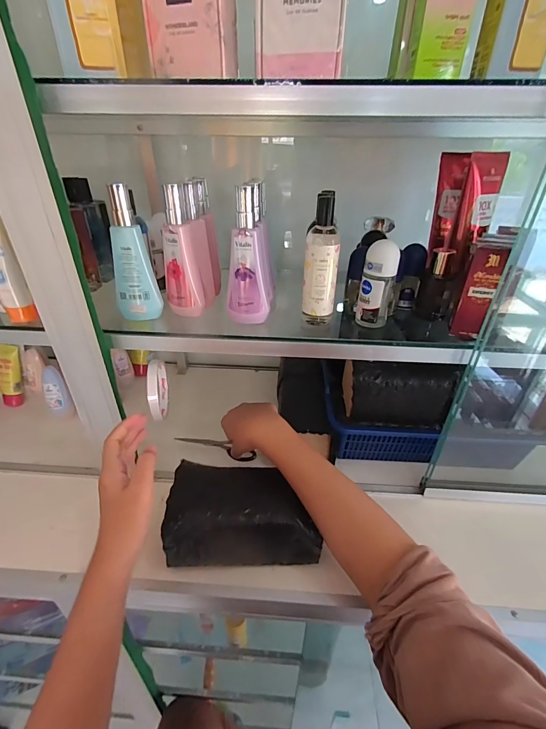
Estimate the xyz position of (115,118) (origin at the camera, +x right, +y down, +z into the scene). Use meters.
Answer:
(-0.242, -0.379, 0.519)

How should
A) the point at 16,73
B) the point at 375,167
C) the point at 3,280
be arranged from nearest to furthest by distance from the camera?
the point at 16,73, the point at 3,280, the point at 375,167

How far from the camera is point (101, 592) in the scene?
1.011 ft

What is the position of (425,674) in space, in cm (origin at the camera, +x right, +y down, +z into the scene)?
(11.9, 24.1, 26.1)

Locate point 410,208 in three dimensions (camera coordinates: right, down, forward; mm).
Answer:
(283, -320, 693)

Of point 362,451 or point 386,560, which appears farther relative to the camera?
point 362,451

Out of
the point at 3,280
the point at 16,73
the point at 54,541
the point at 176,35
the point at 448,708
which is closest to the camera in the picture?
the point at 448,708

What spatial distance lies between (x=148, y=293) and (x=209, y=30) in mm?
264

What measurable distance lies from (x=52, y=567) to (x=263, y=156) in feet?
2.604

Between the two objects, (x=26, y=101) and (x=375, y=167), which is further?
(x=375, y=167)

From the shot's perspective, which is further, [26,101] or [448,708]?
[26,101]

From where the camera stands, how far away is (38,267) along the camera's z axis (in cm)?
35.0

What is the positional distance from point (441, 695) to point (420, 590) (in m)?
0.072

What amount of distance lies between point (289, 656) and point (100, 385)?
1.720 ft

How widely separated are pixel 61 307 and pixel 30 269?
1.82 inches

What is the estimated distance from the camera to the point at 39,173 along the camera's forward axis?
0.987ft

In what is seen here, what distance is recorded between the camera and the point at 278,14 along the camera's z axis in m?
0.284

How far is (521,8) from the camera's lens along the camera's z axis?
0.273m

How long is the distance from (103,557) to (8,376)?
0.506 meters

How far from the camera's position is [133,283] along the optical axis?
1.389ft

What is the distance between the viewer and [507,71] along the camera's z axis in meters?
0.292

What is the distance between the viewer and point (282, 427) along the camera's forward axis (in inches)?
17.34

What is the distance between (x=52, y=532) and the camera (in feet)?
1.512
